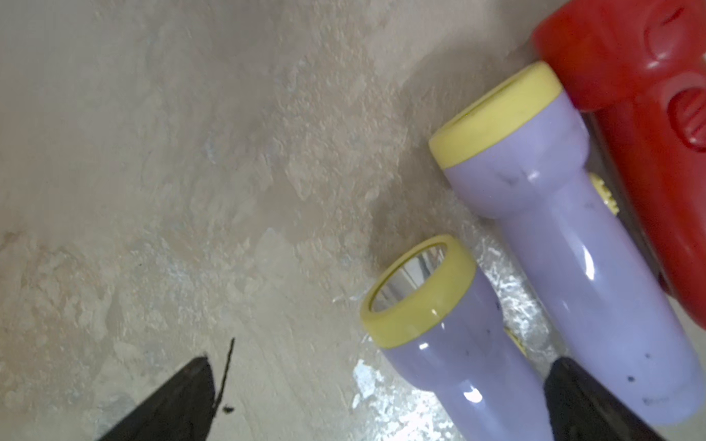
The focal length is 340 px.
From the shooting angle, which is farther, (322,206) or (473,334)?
(322,206)

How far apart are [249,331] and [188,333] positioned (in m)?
0.03

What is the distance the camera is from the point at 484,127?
97mm

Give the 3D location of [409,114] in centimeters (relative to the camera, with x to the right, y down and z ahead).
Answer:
(2.4, -4.2, 14.1)

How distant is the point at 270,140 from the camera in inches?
6.03

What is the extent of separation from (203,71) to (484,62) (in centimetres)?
12.1

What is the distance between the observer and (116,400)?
18.9 centimetres

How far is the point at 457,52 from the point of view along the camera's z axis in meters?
0.13

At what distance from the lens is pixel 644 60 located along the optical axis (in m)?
0.09

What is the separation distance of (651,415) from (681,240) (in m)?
0.06

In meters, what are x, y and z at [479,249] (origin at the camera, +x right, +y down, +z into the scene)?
(0.055, 0.011, 0.146)

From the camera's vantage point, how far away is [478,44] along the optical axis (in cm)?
13.2

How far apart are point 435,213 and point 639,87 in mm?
80

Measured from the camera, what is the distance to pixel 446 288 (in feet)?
0.36

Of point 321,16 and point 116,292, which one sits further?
point 116,292

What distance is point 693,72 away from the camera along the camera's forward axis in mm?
89

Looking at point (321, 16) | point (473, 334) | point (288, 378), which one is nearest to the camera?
point (473, 334)

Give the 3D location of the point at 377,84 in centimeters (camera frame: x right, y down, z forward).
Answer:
(1.1, -5.4, 14.1)

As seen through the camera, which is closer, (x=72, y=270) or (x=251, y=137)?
(x=251, y=137)

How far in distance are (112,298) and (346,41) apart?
0.16 metres

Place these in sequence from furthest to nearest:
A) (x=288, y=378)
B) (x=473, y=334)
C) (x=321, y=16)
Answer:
(x=288, y=378)
(x=321, y=16)
(x=473, y=334)

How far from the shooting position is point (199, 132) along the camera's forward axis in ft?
0.52

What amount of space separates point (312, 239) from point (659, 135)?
13.1cm
